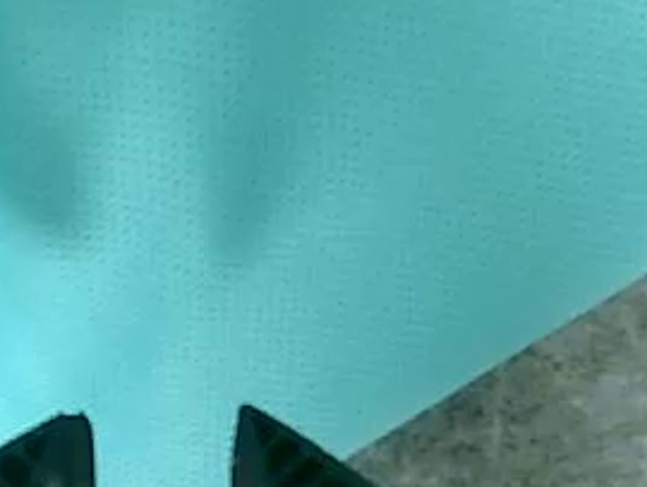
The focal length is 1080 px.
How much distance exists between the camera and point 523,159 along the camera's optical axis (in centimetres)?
16.4

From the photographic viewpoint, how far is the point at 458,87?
0.512ft

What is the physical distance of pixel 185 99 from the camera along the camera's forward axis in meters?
0.148

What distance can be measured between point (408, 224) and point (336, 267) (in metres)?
0.012

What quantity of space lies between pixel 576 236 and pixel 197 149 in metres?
0.060

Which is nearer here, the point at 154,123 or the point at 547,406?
the point at 154,123

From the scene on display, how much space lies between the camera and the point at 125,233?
0.156 meters

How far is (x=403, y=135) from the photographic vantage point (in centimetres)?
15.8

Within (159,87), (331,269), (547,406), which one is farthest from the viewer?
(547,406)

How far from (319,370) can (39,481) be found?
0.069 meters

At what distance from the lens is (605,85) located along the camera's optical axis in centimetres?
16.1

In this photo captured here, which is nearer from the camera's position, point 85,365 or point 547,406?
point 85,365

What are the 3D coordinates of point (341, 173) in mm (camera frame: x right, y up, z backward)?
(3, 10, -159)

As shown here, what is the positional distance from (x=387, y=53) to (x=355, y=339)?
0.155 ft

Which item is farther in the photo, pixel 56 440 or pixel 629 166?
pixel 629 166

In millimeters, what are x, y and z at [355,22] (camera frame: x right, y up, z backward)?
(4, 29, -148)

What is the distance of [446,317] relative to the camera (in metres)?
0.175

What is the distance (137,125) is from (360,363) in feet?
0.181

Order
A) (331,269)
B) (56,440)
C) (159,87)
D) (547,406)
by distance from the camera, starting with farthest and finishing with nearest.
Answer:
1. (547,406)
2. (331,269)
3. (159,87)
4. (56,440)

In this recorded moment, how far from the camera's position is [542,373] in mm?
185

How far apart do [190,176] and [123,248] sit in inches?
0.59

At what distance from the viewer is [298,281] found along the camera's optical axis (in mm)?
167

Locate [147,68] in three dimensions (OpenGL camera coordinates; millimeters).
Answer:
(-24, 24, -145)
